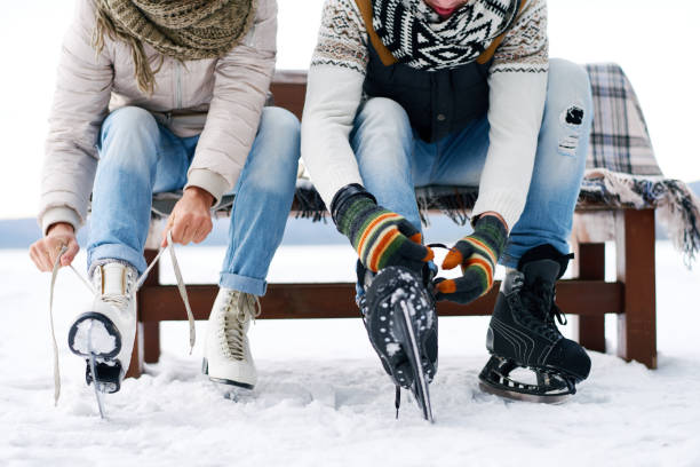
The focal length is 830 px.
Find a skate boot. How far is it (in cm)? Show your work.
Pixel: (403, 329)
Edges: (388, 267), (426, 419)
Apparent size = √((426 - 388)² + (419 - 267)²) = 157 px
Real size ≈ 24.9 cm
Distance = focal length · real size / apparent size = 830 · 24.9 / 157 = 131.6 cm
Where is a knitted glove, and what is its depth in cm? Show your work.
Pixel: (378, 231)
Edges: (334, 197), (421, 266)
Apparent size = √((421 - 334)² + (266 - 197)²) = 111 px
Real size ≈ 18.2 cm
Distance = focal length · real size / apparent size = 830 · 18.2 / 111 = 136.1 cm
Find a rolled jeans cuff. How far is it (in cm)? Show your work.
Pixel: (117, 255)
Edges: (88, 252), (144, 260)
Apparent size = √((144 - 88)² + (260 - 252)²) = 57 px
Real size ≈ 10.1 cm
Distance = focal length · real size / apparent size = 830 · 10.1 / 57 = 147.1 cm
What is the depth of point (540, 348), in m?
1.570
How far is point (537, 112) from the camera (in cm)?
159.7
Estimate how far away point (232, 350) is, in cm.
163.5
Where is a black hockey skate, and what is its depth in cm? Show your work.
Pixel: (532, 334)
Edges: (532, 401), (533, 248)
Apparent size = √((533 - 532)² + (401 - 248)²) = 153 px
Real size ≈ 29.5 cm
Distance = focal length · real size / apparent size = 830 · 29.5 / 153 = 160.0 cm
